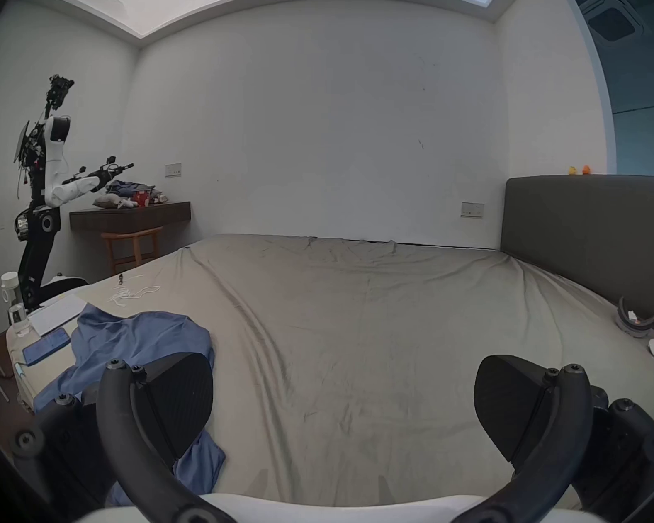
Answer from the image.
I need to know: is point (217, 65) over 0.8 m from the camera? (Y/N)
Y
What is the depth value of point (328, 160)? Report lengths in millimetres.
1354 mm
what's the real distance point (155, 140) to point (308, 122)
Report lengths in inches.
50.9 in
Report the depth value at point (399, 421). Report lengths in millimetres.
284 mm
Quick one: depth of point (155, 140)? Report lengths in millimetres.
1420 mm
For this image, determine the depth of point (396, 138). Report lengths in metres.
1.264 m
